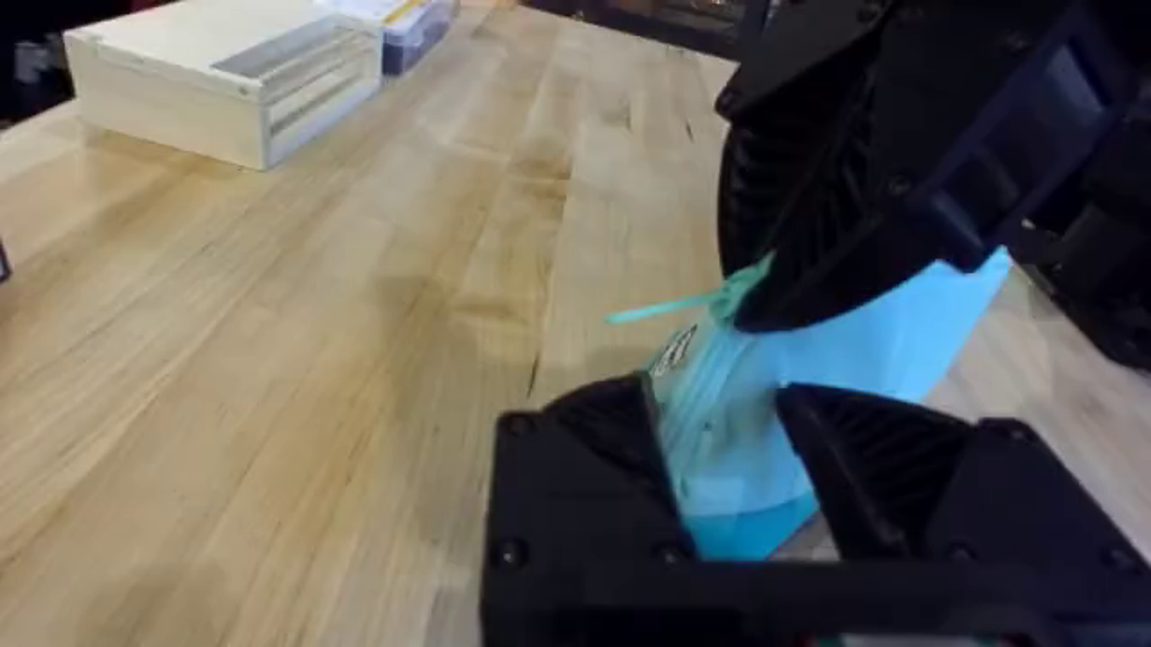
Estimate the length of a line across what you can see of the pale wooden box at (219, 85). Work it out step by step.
Real size ≈ 20.7 cm
Edges: (74, 85), (378, 85)
Size in pixels = 378 - 74 = 304 px
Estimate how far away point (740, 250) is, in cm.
20.4
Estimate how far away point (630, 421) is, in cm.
15.0
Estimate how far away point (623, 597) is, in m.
0.10
